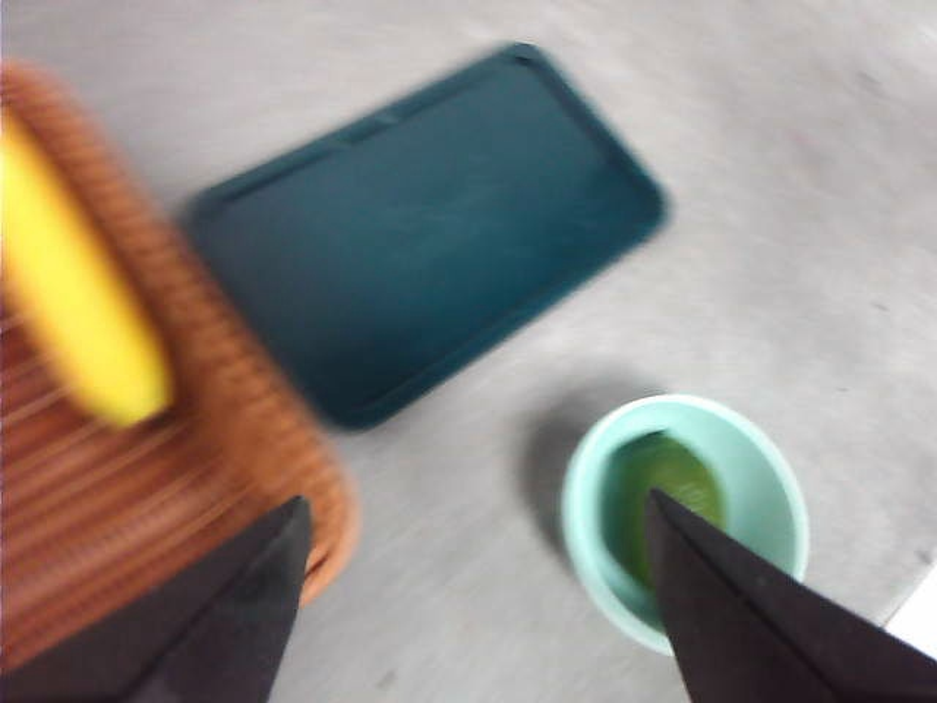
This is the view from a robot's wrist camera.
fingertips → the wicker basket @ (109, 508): 0.26 m.
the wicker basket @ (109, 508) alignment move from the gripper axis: Left by 0.17 m and down by 0.11 m.
